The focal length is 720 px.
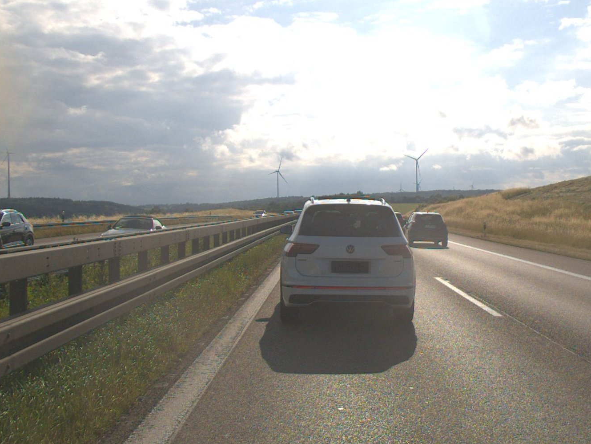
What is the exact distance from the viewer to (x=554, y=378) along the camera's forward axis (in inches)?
257

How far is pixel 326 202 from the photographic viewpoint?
9.30 meters

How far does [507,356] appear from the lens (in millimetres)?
7523

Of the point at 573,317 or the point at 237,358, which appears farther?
the point at 573,317

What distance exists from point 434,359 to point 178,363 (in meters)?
2.63

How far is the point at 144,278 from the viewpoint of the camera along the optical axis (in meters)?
9.08

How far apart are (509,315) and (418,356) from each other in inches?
131

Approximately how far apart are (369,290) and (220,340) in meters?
1.87

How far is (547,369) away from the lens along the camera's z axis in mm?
6853

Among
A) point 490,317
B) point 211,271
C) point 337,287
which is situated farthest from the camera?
point 211,271

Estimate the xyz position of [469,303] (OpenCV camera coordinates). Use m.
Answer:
(2.94, 1.31, 11.96)

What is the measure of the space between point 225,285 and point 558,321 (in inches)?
212

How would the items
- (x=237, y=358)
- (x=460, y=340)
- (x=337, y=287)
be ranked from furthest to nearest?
(x=337, y=287), (x=460, y=340), (x=237, y=358)

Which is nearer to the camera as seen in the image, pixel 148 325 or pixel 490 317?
pixel 148 325

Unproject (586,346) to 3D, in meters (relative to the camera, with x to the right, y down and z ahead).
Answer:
(3.37, 1.38, 8.12)

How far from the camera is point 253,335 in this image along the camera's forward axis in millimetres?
8916

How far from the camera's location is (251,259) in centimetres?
1687

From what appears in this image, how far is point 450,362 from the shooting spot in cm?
718

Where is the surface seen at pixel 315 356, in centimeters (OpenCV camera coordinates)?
(21, 136, 771)

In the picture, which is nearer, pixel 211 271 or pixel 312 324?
pixel 312 324

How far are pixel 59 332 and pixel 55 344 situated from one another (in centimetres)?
34

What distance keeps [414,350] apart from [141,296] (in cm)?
311

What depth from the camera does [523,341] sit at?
8.30 m
